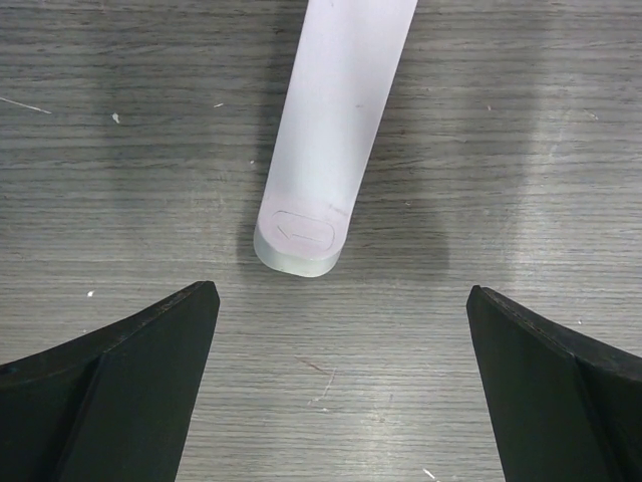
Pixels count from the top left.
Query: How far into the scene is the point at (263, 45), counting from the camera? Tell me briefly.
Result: 5.6 inches or so.
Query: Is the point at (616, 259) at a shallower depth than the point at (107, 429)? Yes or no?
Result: no
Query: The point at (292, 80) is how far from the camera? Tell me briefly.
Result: 5.0 inches, roughly.
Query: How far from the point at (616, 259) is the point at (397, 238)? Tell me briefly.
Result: About 3.4 inches, straight-line.
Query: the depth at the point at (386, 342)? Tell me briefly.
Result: Somewhere near 7.1 inches.
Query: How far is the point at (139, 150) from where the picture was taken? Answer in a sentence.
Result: Its depth is about 6.2 inches.
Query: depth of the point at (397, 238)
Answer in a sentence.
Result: Its depth is about 6.4 inches.
